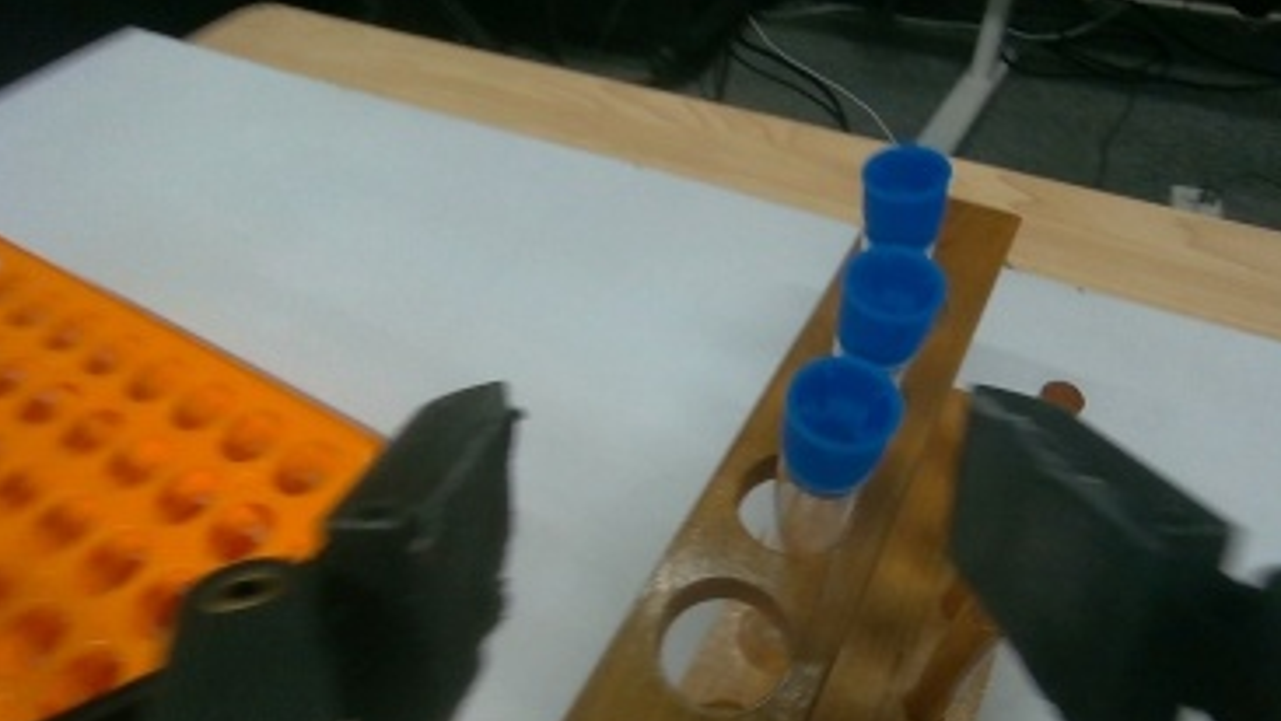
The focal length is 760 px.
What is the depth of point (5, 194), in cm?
39.2
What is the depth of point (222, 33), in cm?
54.6
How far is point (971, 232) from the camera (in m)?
0.189
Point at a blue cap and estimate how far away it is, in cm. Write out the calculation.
Location: (845, 407)
Endpoints: (802, 487), (863, 365)
Size in pixels = √((863 − 802)² + (487 − 365)²) = 136 px
True size ≈ 2.0 cm
Depth = focal length × true size ÷ size in pixels = 760 × 2.0 ÷ 136 = 11.2 cm
